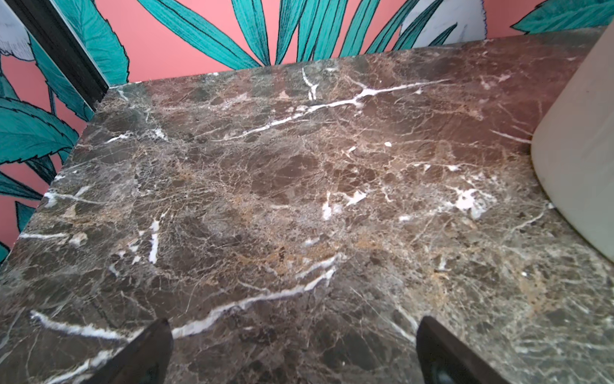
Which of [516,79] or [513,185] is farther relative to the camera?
[516,79]

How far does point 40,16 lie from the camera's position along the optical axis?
286mm

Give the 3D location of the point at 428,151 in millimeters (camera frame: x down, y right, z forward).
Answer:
(-37, 117, 251)

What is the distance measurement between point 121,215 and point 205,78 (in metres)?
0.210

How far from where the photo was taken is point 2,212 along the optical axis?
0.248 meters

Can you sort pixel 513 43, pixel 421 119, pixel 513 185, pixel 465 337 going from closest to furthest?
pixel 465 337, pixel 513 185, pixel 421 119, pixel 513 43

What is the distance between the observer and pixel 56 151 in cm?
31.6

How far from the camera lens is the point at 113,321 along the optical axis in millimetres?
171

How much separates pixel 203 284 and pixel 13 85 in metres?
0.331

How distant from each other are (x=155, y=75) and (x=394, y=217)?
1.317 feet

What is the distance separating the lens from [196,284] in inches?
7.27

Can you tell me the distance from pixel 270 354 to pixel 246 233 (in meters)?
0.085

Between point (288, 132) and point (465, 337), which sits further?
point (288, 132)

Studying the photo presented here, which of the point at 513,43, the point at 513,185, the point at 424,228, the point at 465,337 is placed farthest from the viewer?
the point at 513,43

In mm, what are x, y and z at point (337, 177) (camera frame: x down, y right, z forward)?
(-13, 28, 237)

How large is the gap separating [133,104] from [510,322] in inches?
16.93

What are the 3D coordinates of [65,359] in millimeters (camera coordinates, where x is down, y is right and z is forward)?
(105, -162, 159)

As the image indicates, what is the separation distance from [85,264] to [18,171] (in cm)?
18.4

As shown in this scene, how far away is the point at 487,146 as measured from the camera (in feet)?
0.827

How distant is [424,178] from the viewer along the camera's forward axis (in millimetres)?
233

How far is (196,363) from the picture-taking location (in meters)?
0.157

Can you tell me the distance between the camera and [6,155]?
0.256 meters
